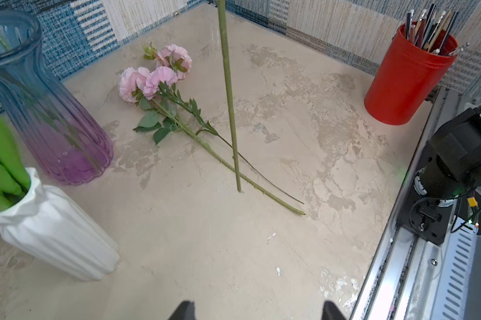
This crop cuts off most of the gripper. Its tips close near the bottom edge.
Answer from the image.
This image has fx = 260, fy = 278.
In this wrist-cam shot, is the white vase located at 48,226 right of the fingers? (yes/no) No
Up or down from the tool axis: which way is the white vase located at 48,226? Down
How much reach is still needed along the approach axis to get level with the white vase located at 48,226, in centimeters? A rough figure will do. 13 centimeters
